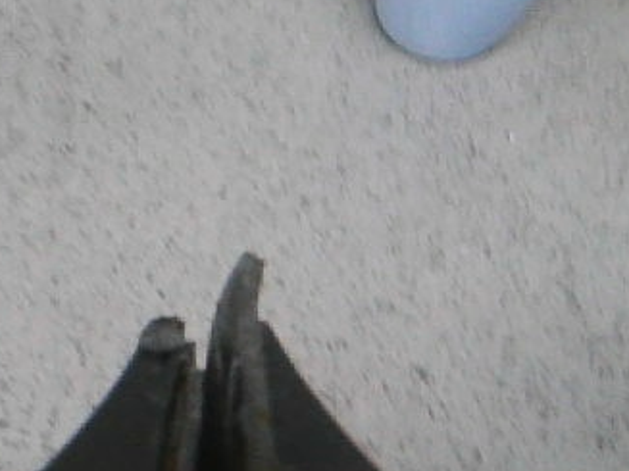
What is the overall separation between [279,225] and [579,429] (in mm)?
118

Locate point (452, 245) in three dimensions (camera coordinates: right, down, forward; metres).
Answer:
(0.050, 0.003, 0.349)

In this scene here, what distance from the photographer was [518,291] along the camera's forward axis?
343 mm

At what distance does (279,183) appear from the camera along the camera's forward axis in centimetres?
35.1

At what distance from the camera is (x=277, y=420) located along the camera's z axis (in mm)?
93

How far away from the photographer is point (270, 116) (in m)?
0.367

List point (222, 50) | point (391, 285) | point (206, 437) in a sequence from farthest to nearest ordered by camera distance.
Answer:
point (222, 50) > point (391, 285) > point (206, 437)

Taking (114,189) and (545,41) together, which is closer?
(114,189)

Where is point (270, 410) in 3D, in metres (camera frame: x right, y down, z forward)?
(-0.004, 0.017, 0.095)

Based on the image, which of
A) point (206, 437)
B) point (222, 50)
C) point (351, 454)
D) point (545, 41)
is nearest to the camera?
point (351, 454)

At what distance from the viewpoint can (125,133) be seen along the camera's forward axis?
0.352 m

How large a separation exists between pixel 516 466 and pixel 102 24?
9.03 inches

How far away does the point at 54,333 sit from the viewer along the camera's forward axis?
0.305 m

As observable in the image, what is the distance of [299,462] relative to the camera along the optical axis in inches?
3.37

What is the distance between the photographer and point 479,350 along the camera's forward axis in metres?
0.328

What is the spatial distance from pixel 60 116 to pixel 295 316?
0.391 ft

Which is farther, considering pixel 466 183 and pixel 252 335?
pixel 466 183

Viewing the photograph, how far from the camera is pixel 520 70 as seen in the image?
401 millimetres

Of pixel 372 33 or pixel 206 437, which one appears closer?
pixel 206 437

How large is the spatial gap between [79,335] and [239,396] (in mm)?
217

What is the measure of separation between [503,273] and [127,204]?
13.6 cm

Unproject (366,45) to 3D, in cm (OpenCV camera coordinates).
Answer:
(2.2, -8.0, 39.6)

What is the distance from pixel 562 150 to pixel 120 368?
193 millimetres
